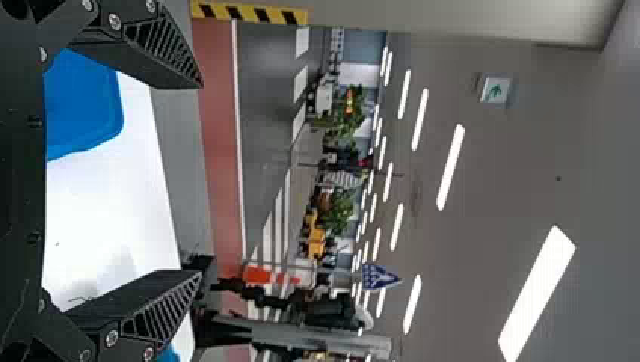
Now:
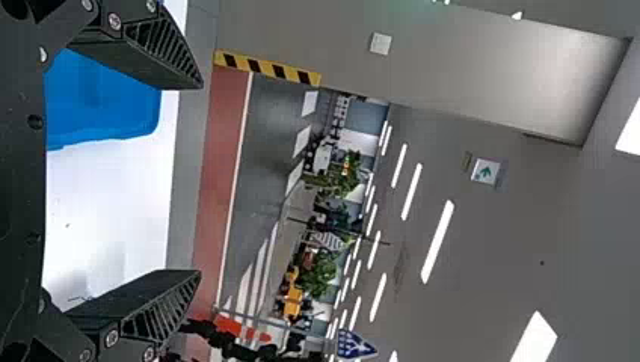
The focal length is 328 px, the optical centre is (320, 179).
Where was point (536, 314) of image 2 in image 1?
[554, 228]
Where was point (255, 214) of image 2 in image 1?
[266, 165]
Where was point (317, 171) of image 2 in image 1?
[321, 112]
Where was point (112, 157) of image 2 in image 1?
[87, 163]
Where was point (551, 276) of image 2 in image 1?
[569, 191]
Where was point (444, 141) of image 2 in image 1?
[449, 61]
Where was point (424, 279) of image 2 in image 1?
[441, 206]
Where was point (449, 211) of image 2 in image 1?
[459, 136]
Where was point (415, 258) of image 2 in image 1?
[430, 186]
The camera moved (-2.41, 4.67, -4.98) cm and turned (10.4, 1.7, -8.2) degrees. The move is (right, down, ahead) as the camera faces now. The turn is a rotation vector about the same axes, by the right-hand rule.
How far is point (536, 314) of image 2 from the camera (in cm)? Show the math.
Same point in image 1: (554, 228)
Lens distortion: small
With the camera's turn undone = (554, 228) rotated by (-10.4, -1.7, 8.2) degrees = (538, 323)
Disparity in y = 323 - 314 = 9 px, too small to triangulate
Depth by eye: about 232.8 cm
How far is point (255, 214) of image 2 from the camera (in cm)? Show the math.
Same point in image 1: (266, 165)
Lens distortion: small
With the camera's turn undone = (266, 165) rotated by (-10.4, -1.7, 8.2) degrees = (254, 216)
Disparity in y = 216 - 214 = 2 px, too small to triangulate
Depth by eye: about 503.5 cm
